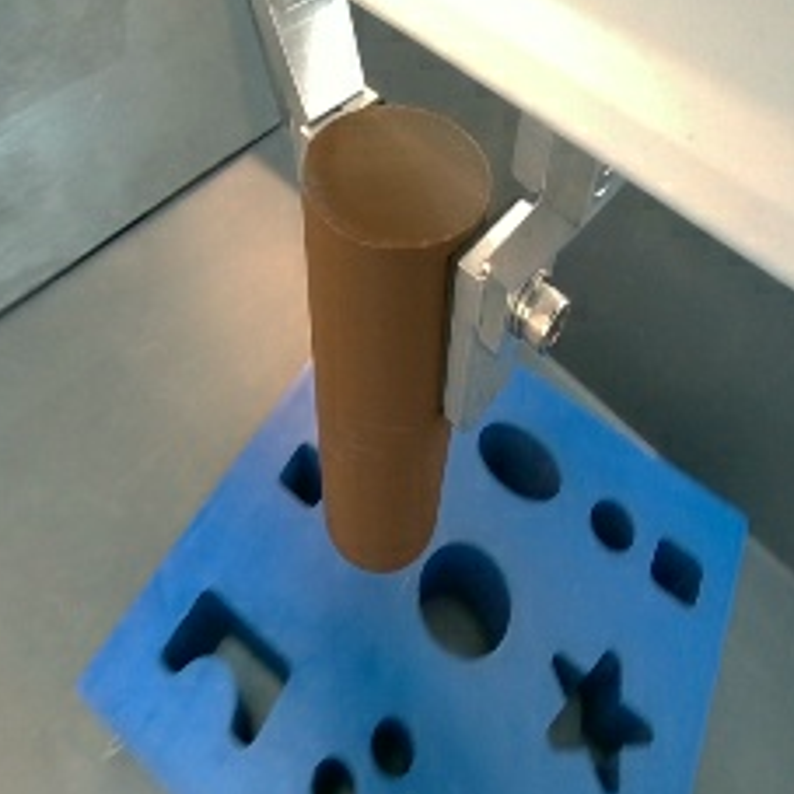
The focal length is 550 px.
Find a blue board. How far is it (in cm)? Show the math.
Location: (529, 697)
Opposite edges: (121, 623), (723, 633)
Span in the image = sqrt((723 - 121)**2 + (633 - 623)**2) = 602 px
Actual span ~ 27.3 cm
Depth = focal length * actual span / span in the image = 550 * 27.3 / 602 = 24.9 cm
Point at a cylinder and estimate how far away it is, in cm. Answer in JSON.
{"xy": [390, 197], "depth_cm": 11.1}
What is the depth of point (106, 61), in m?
0.404
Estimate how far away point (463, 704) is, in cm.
23.1
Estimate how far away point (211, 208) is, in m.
0.429
